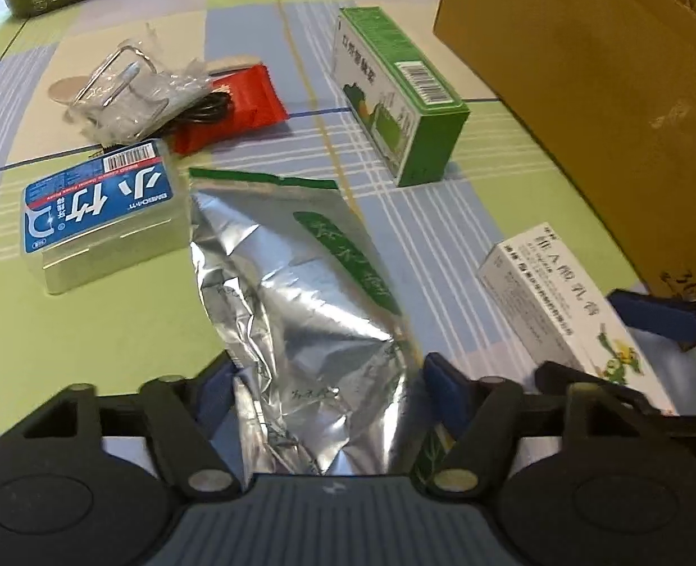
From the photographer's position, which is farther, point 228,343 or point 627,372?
point 627,372

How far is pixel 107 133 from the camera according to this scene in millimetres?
190

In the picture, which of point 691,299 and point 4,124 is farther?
point 4,124

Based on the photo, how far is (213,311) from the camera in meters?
0.14

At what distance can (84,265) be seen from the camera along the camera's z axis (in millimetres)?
164

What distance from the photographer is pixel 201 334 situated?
17.2cm

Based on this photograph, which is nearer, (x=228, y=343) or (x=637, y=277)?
(x=228, y=343)

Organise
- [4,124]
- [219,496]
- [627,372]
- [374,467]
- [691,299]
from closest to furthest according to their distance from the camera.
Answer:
[219,496]
[374,467]
[627,372]
[691,299]
[4,124]

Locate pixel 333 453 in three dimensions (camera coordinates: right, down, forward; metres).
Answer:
(-0.004, 0.050, 0.116)

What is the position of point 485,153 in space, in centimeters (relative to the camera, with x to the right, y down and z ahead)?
(9.1, -8.4, 25.7)

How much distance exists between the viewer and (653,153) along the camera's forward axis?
0.600 ft

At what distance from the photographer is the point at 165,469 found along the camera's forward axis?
0.06 metres

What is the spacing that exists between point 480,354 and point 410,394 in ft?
0.24

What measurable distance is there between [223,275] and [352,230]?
0.05m

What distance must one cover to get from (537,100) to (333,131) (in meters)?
0.15

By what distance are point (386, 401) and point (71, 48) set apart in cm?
37.8

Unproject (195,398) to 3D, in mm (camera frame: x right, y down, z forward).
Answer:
(-40, 31, 103)

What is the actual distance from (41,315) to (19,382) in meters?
0.04

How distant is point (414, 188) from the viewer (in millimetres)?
231

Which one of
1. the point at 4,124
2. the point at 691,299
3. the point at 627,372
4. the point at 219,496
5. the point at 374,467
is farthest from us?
the point at 4,124

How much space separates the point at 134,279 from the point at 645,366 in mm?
242

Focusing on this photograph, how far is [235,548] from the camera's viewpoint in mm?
47

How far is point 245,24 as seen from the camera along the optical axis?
0.30 m
